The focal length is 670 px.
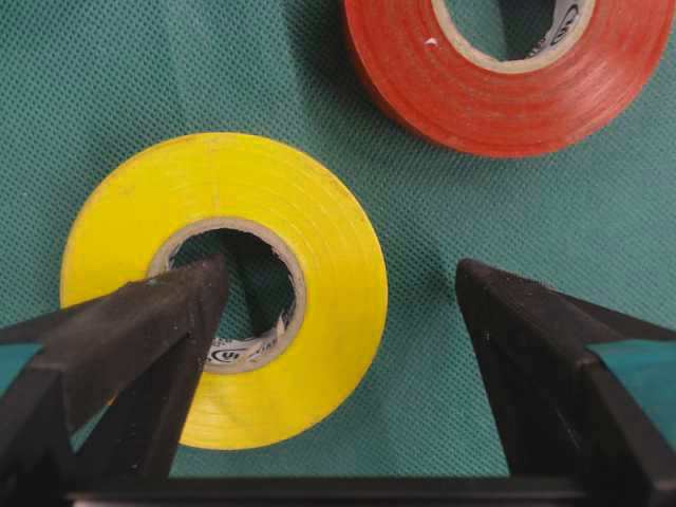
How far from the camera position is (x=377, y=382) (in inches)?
7.02

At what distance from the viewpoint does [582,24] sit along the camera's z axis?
149mm

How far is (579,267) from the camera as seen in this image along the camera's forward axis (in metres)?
0.176

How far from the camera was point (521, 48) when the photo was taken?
0.547 feet

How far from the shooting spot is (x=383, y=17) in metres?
0.147

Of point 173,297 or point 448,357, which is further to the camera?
point 448,357

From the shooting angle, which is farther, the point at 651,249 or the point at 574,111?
the point at 651,249

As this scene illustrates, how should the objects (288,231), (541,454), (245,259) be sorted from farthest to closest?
(245,259) > (288,231) > (541,454)

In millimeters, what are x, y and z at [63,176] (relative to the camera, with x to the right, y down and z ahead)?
(-66, -18, 168)

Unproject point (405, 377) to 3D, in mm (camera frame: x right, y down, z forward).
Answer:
(20, 34, 178)

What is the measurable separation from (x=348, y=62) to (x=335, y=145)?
2.0 centimetres

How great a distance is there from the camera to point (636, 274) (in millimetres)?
177

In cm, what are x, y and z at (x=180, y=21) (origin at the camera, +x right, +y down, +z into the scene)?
(-3.6, -5.5, 16.4)

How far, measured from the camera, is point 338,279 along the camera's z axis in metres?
0.150

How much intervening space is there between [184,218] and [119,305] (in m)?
0.032

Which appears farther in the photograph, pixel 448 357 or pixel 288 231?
pixel 448 357

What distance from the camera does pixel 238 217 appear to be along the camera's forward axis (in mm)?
148

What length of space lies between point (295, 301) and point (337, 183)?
1.12 inches

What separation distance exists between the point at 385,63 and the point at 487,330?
6.2 centimetres

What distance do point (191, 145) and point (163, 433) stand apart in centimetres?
6.0

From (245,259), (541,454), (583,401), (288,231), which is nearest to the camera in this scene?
(583,401)

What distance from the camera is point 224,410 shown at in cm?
15.4
